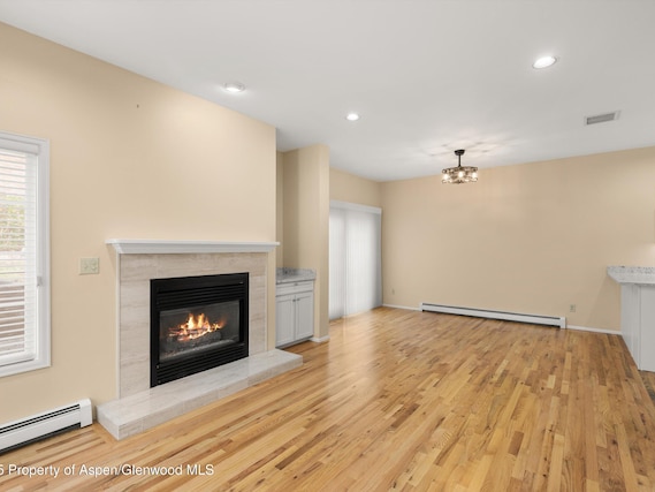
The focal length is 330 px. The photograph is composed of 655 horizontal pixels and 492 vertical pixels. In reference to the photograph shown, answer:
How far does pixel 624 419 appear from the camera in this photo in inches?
104

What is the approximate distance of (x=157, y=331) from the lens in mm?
3036

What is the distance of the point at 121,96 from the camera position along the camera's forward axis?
2835 millimetres

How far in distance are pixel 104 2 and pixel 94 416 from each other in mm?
2955

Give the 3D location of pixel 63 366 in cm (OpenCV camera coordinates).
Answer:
(-199, 91, 252)

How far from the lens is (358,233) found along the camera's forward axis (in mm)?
6955

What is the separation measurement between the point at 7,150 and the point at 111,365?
1.76 meters

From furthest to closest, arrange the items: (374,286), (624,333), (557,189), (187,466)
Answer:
(374,286), (557,189), (624,333), (187,466)

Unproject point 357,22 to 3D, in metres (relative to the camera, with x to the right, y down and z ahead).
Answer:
(0.20, -1.51, 2.23)

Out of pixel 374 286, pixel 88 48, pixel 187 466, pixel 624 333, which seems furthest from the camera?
pixel 374 286

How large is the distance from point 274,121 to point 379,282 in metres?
4.63

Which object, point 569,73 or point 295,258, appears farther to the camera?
point 295,258

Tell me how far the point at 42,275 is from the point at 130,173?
3.40 ft

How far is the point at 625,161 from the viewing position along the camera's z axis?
5.05 m

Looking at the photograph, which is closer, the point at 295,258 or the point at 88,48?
the point at 88,48

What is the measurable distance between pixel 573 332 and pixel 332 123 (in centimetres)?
501

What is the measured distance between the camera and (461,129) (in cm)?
425

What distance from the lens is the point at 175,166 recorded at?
10.5ft

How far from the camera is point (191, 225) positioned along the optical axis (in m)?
3.33

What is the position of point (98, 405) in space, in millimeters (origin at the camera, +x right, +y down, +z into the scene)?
(-1839, 1276, 2673)

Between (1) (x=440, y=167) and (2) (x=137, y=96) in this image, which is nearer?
(2) (x=137, y=96)

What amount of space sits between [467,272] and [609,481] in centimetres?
475

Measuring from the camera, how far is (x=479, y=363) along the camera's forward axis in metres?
3.93
